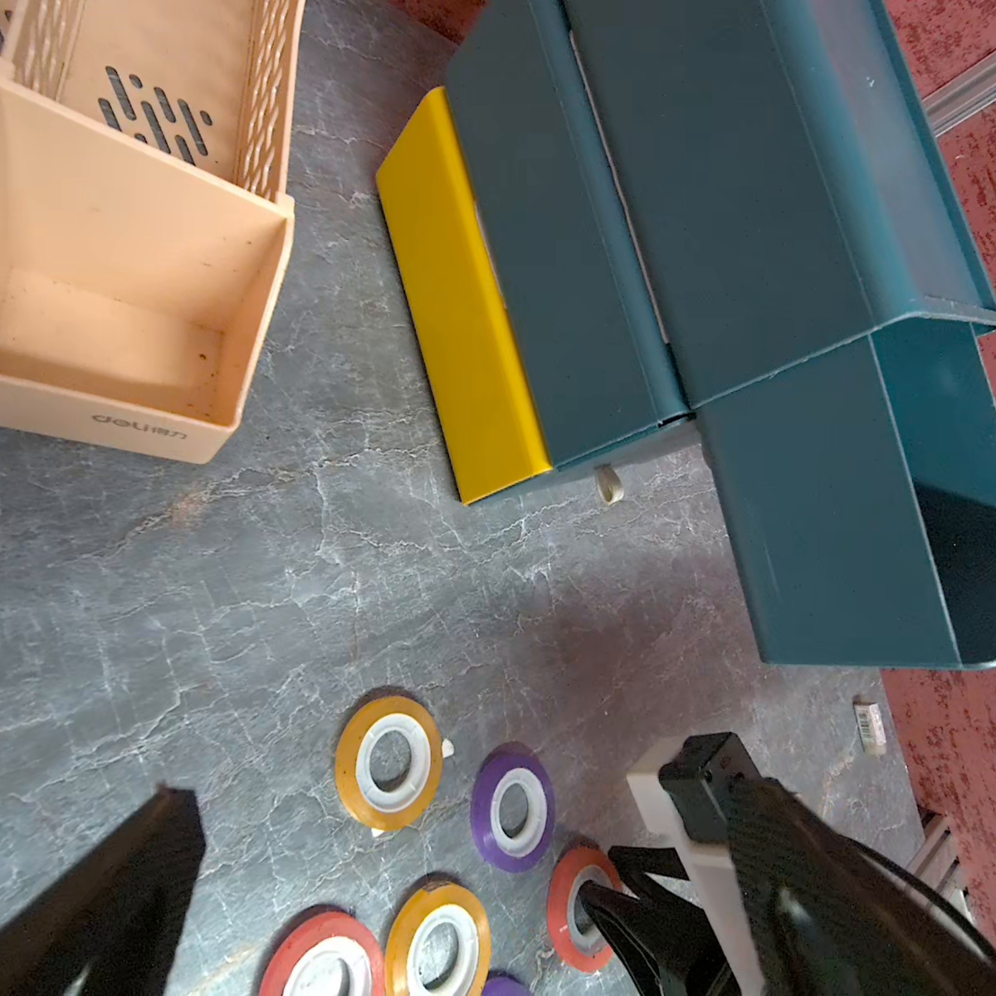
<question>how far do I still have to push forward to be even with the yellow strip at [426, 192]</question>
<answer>About 0.28 m, forward only.</answer>
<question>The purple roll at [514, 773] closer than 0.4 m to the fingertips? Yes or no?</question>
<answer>Yes.</answer>
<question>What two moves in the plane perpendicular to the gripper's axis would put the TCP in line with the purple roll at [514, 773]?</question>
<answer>Move 0.03 m right and 0.18 m down.</answer>
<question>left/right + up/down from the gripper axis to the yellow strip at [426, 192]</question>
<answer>You'd move 0.02 m left and 0.09 m up.</answer>
